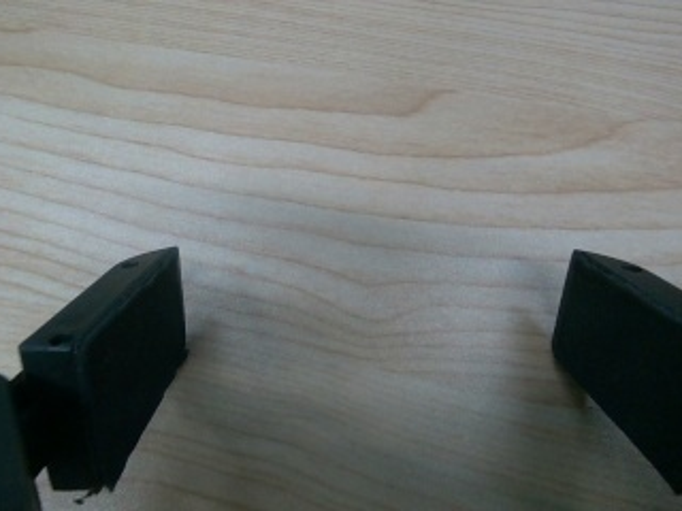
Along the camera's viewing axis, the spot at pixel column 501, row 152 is 0.128 m out.
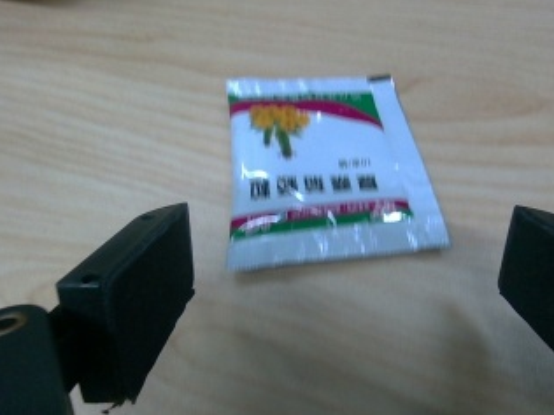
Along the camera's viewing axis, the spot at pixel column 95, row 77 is 0.186 m out.
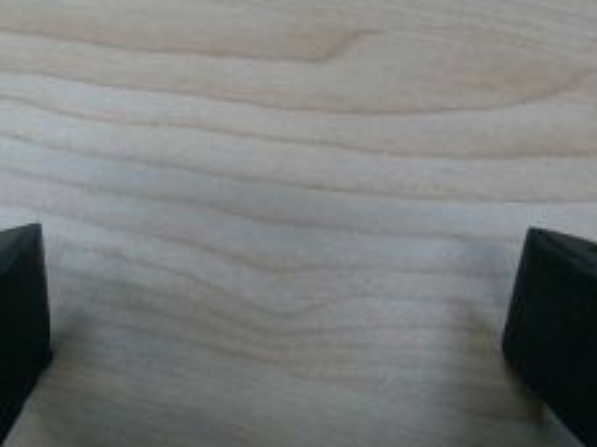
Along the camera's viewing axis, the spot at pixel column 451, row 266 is 0.113 m out.
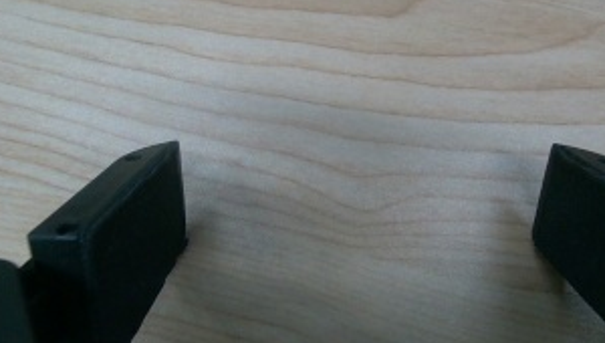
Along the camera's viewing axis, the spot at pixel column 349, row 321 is 0.094 m out.
